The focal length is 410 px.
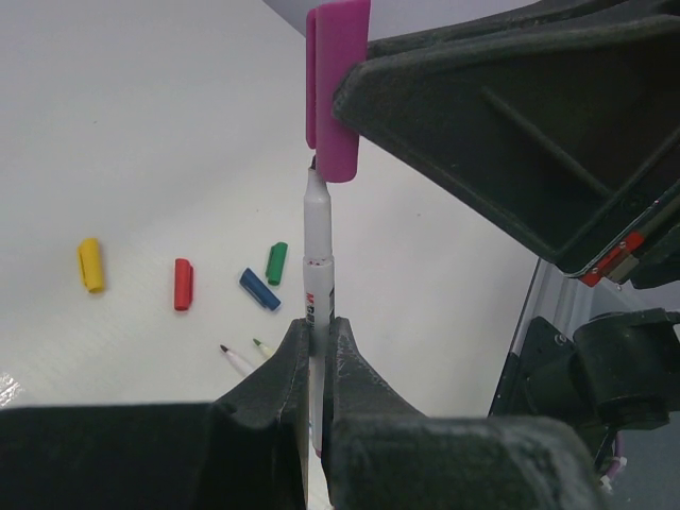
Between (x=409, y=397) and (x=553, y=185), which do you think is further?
(x=409, y=397)

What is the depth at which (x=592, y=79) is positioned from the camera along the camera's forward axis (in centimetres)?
10.1

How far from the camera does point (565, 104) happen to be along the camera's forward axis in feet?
0.338

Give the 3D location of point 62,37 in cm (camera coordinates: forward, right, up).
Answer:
(40.0, -27.7, 21.6)

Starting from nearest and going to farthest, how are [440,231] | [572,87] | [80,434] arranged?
[80,434], [572,87], [440,231]

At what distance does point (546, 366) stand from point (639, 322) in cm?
10.5

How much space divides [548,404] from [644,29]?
14.82 inches

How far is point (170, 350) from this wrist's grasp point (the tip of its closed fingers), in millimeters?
199

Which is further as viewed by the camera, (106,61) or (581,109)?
(106,61)

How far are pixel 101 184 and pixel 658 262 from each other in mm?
375

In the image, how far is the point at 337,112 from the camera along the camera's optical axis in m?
0.094

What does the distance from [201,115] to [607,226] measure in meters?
0.409

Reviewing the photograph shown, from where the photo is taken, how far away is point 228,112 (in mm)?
449

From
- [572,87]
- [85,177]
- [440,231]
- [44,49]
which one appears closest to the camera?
[572,87]

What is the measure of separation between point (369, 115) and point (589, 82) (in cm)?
5.6

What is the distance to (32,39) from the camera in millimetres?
384

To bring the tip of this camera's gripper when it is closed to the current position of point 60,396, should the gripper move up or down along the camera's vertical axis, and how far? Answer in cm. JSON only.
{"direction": "down", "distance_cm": 6.2}

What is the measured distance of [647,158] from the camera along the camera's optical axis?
0.110 meters

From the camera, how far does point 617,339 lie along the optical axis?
33.3cm

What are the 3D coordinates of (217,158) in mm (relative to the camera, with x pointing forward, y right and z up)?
(409, -127, 99)

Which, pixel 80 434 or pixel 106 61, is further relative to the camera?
pixel 106 61

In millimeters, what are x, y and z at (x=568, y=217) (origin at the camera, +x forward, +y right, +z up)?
(119, 65, 12)

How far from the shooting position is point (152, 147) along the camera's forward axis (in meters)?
0.383

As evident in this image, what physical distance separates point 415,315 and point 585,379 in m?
0.160

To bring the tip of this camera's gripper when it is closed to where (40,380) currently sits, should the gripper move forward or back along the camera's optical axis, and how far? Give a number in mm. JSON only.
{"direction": "forward", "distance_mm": 109}

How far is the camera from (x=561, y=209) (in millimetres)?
118

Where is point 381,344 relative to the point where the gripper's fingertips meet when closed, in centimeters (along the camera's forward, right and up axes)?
(23.7, 4.2, -5.5)
